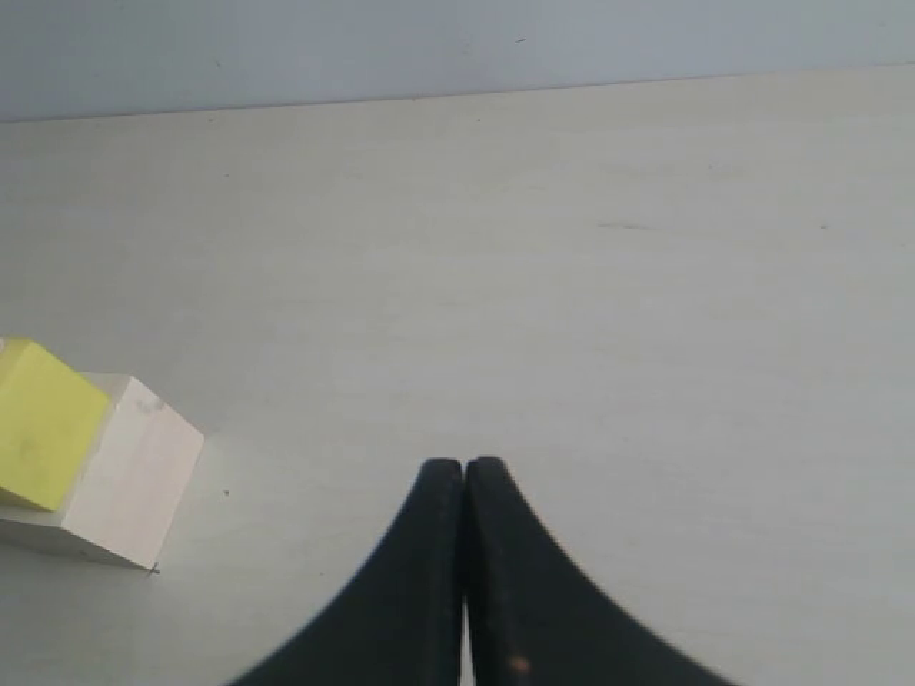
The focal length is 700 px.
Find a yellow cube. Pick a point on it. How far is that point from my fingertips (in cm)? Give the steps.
Where the fingertips would meet: at (464, 513), depth: about 12.0 cm
Yellow cube: at (52, 410), depth: about 32.6 cm
Forward = object depth - fingertip depth = 32.6 - 12.0 = 20.6 cm
Right of the fingertips: about -18.7 cm
Down from the fingertips: about 1.0 cm
Distance = sqrt(forward^2 + right^2 + down^2) = sqrt(20.6^2 + (-18.7)^2 + 1.0^2) = 27.8 cm
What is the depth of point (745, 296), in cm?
41.9
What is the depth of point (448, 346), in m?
0.441
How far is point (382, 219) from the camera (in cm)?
51.5
